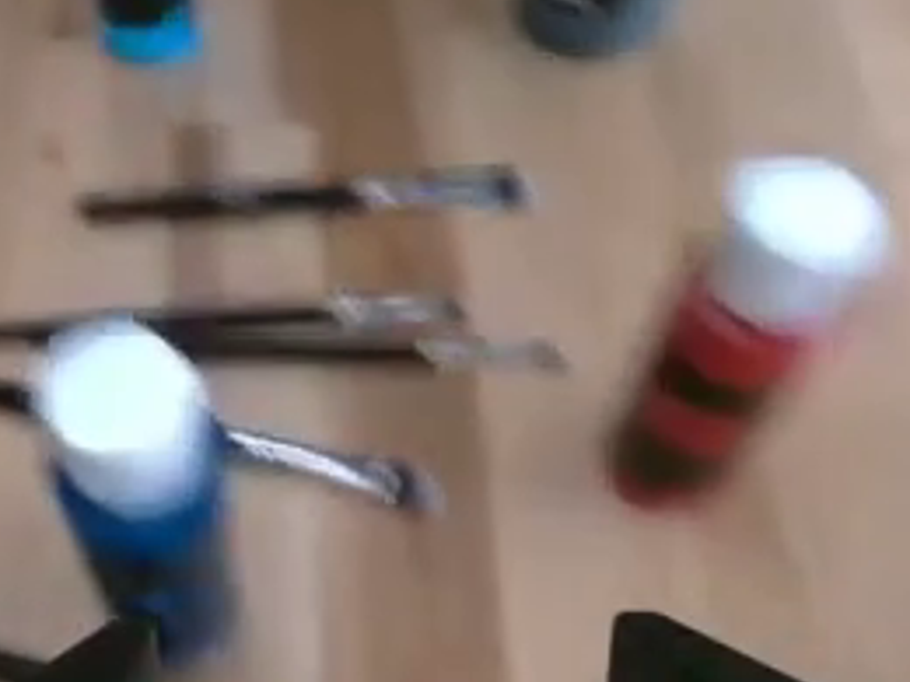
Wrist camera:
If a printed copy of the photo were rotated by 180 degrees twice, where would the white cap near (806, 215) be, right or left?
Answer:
Right.
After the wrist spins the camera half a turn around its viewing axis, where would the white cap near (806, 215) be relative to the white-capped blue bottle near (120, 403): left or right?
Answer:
Left.
